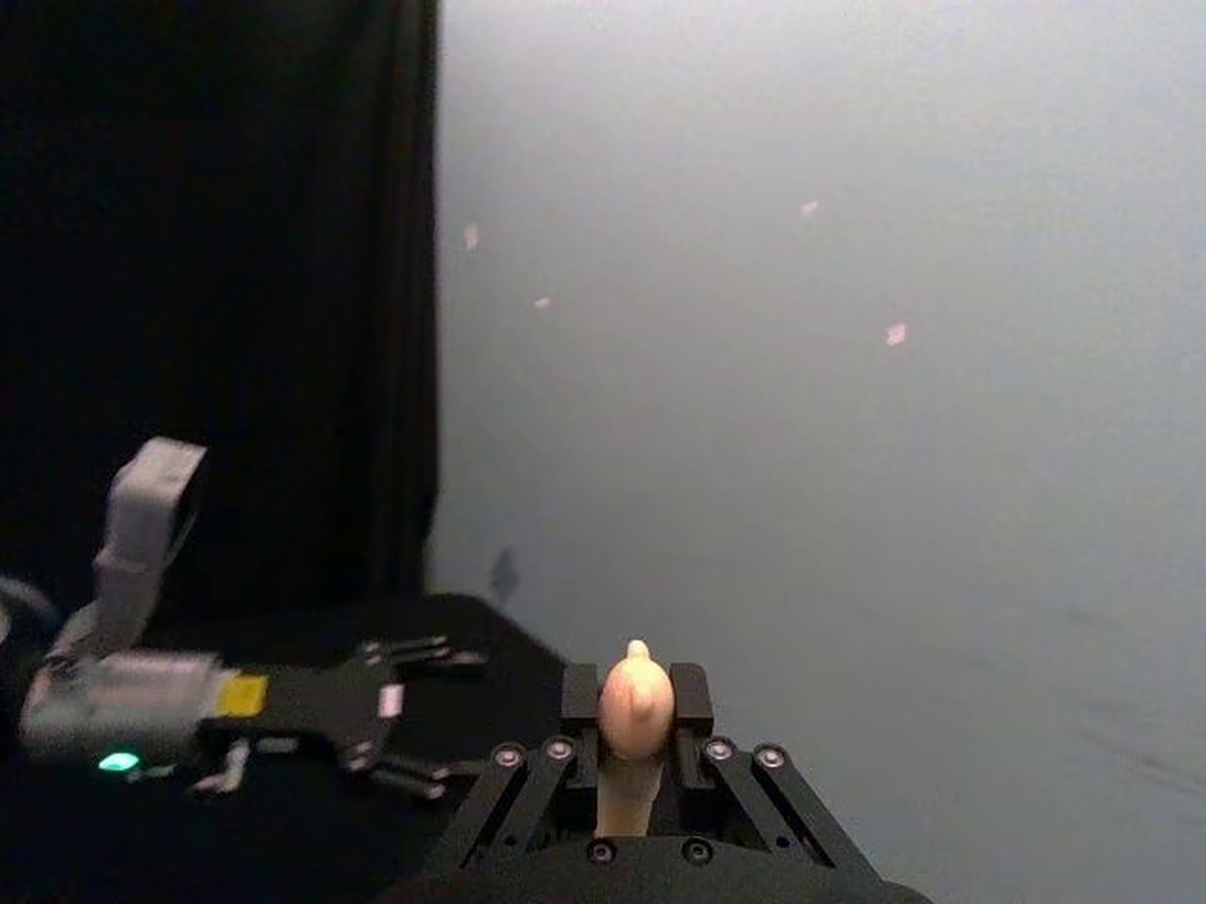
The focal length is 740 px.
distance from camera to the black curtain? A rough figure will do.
891 mm.
